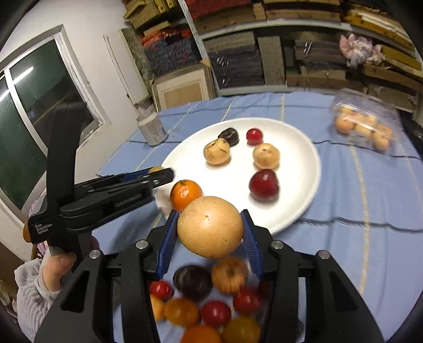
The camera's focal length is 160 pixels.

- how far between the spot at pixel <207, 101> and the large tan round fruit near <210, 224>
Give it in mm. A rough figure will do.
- Roughly 534 mm
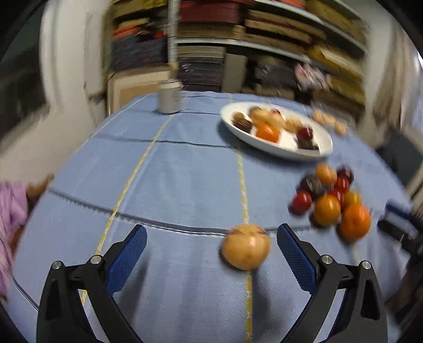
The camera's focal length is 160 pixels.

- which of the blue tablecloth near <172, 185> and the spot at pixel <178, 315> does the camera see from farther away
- The blue tablecloth near <172, 185>
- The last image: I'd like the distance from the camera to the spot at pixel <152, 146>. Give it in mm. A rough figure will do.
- Roughly 281 mm
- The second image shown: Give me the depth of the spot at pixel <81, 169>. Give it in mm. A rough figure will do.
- Roughly 213 mm
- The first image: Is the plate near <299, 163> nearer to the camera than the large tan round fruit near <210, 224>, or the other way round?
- The large tan round fruit
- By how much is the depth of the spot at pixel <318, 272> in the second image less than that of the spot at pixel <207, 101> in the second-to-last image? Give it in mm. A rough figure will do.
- 488 mm
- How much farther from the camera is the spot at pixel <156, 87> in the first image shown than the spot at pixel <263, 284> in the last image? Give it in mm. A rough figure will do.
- 1202 mm
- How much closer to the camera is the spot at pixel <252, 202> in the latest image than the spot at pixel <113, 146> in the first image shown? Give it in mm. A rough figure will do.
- 1031 mm
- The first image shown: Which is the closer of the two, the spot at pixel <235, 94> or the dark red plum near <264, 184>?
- The dark red plum near <264, 184>
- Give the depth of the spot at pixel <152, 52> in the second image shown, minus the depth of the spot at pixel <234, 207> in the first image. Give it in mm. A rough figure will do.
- 913 mm
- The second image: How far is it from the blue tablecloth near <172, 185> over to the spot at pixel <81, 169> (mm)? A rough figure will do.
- Roughly 174 mm
